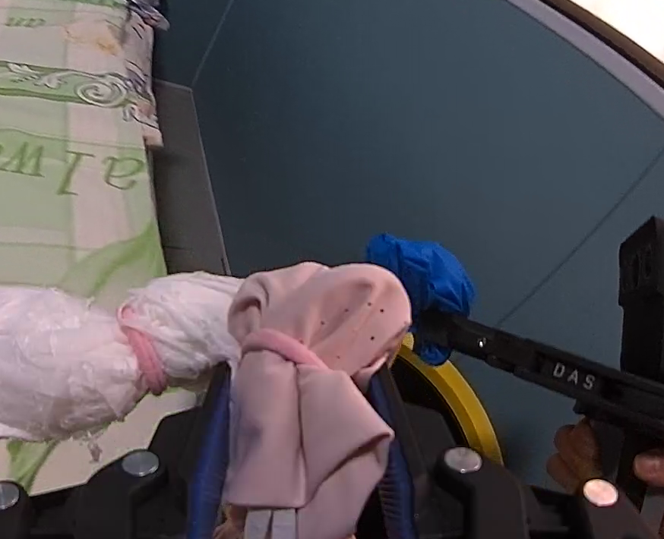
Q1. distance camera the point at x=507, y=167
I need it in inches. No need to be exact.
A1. 21 in.

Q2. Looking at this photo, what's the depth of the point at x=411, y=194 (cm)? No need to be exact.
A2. 67 cm.

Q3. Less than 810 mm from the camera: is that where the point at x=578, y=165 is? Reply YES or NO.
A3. YES.

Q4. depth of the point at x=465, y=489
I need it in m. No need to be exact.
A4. 0.07 m.

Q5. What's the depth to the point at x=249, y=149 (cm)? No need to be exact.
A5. 115 cm.

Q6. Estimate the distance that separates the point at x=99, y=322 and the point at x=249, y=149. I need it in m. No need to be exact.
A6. 1.09 m.

